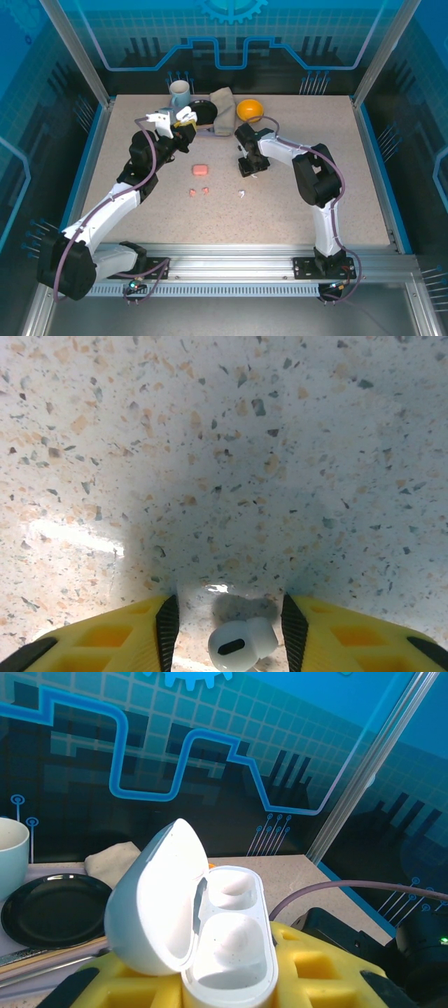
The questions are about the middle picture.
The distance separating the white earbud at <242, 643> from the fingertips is 12 millimetres.
